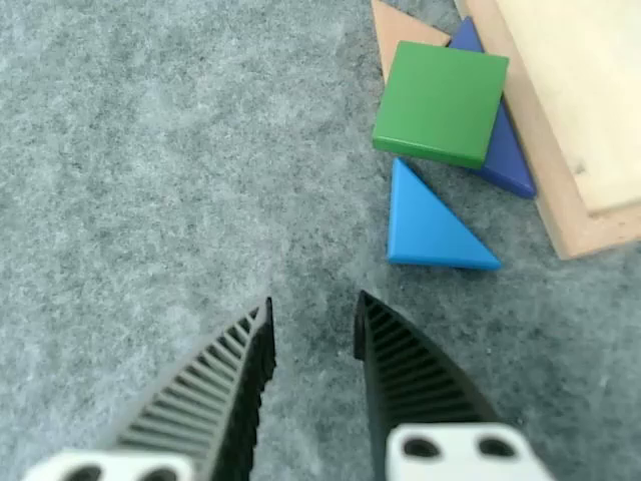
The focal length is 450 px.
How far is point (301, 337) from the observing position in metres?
0.148

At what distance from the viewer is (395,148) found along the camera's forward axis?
138mm

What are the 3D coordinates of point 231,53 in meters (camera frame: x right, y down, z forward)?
(-0.028, -0.067, 0.167)

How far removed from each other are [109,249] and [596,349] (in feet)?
0.525

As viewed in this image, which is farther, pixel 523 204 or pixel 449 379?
pixel 523 204

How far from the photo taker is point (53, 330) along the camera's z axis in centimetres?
15.9

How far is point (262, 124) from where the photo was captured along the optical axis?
0.163 meters

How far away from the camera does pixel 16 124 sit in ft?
0.584

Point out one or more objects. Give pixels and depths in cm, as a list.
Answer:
- blue triangle (431, 226): 13.5 cm

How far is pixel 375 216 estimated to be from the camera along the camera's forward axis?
152 millimetres

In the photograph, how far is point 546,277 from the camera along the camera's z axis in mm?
139

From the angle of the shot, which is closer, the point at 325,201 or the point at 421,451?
the point at 421,451

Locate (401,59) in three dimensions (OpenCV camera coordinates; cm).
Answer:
(2.8, -5.3, 13.8)

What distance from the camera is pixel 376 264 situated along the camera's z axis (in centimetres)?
15.0

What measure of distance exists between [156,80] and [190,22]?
0.025m

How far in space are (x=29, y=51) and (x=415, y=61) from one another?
0.156 metres

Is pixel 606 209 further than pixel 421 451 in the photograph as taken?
Yes

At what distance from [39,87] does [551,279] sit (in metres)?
0.201
